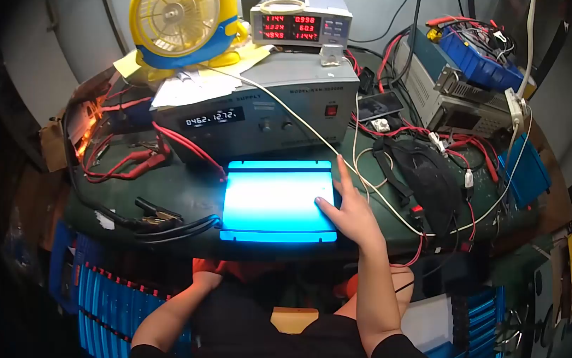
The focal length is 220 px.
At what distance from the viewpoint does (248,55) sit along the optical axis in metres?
0.41

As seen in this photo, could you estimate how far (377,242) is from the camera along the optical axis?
34.3cm

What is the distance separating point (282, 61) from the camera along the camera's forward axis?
401mm

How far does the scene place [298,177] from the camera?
0.45m

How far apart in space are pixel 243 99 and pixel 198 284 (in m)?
0.46

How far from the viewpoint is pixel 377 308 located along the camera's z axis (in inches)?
12.75

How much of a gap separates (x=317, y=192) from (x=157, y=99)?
0.37 m

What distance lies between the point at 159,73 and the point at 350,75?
430mm

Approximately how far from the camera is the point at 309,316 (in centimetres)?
58.6

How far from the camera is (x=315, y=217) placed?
409 mm

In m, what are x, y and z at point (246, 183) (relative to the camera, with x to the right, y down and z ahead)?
(-0.084, 0.010, 0.453)

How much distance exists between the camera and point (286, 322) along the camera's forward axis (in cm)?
57.3

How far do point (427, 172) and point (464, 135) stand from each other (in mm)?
305

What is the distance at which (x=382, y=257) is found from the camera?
1.108ft

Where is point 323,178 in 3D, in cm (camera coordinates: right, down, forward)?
(7.7, -0.2, 43.7)

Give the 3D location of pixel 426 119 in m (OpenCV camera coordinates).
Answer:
(0.445, -0.188, 0.570)

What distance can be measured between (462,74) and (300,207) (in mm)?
556
